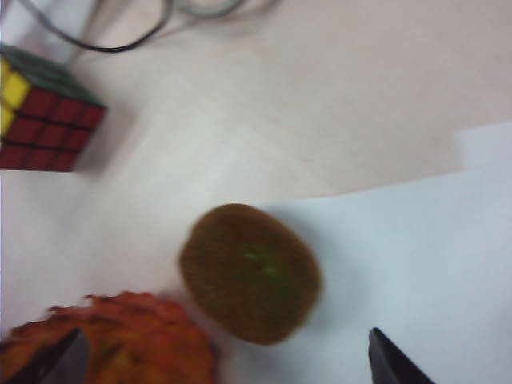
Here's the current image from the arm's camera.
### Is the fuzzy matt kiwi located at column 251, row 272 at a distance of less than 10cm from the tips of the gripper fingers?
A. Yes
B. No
A.

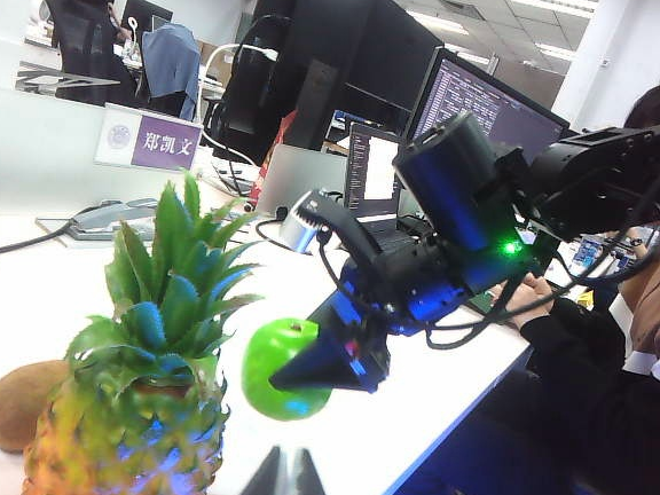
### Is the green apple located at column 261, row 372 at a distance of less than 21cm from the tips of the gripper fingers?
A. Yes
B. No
B.

